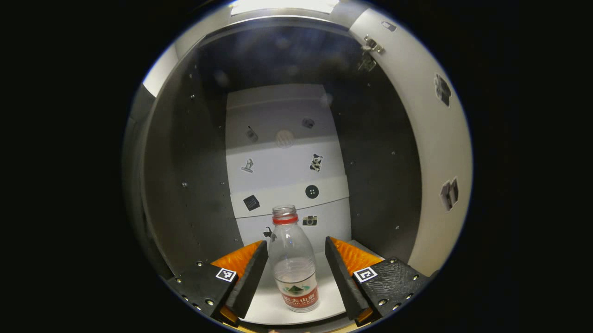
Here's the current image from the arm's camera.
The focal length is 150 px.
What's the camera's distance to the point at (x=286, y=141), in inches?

Approximately 16.3 inches

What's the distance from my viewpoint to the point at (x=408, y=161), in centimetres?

Approximately 18.4 centimetres

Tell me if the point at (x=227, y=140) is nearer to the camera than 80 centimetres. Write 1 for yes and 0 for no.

1

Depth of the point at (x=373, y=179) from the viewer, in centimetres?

Approximately 28.6 centimetres

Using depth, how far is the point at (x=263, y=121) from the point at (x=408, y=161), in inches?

Approximately 15.1 inches

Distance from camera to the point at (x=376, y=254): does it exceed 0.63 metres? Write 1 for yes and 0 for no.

0

